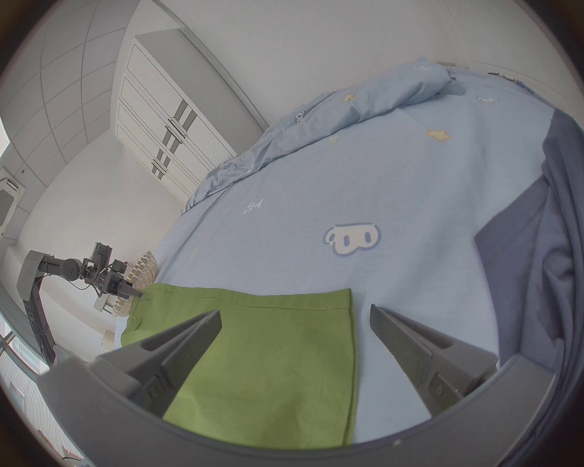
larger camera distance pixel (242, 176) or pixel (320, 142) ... Pixel (242, 176).
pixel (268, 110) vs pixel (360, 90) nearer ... Pixel (360, 90).
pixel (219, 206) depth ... 0.500m.
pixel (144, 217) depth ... 2.068m.
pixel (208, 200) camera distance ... 0.716m.
